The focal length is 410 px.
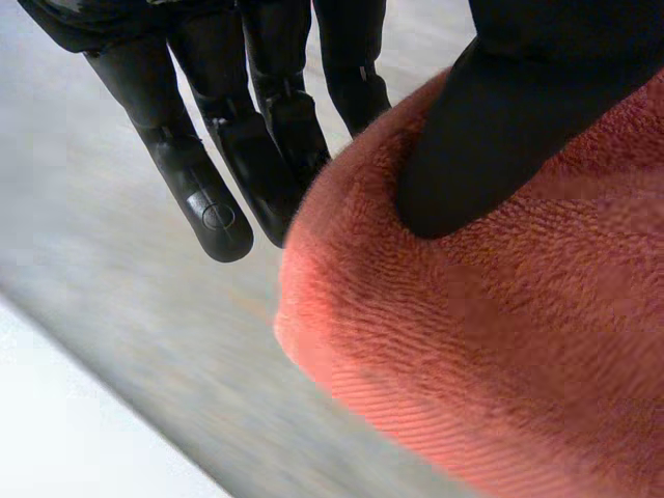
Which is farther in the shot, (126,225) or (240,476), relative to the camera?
(126,225)

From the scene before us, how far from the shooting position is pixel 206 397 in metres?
0.56

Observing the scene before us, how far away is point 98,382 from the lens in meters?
0.61

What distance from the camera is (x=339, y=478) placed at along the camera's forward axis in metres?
0.50

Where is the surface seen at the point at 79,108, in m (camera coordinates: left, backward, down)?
(0.446, -0.709, -0.253)

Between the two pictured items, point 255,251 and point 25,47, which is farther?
point 25,47

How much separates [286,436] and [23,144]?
696 millimetres

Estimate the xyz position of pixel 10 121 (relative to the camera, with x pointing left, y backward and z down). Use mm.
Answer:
(601, -753, -244)

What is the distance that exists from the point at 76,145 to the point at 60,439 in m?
0.47

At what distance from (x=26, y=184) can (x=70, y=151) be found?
104mm

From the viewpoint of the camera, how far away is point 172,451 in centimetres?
55.2

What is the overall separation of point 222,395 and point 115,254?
284mm

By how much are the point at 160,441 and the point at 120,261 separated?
275 millimetres

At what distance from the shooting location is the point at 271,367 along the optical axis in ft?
1.79

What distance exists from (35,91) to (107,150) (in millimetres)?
227

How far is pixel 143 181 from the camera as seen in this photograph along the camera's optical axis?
25.44 inches

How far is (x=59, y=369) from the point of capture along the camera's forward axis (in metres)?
0.61

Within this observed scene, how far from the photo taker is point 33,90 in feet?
2.46

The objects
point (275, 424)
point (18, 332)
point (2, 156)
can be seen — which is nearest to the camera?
point (275, 424)

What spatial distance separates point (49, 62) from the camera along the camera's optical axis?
74.9 cm

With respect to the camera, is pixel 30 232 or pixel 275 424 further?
pixel 30 232

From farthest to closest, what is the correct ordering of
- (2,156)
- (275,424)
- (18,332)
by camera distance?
(2,156) → (18,332) → (275,424)

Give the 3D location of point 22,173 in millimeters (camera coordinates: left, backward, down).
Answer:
(556, -722, -141)
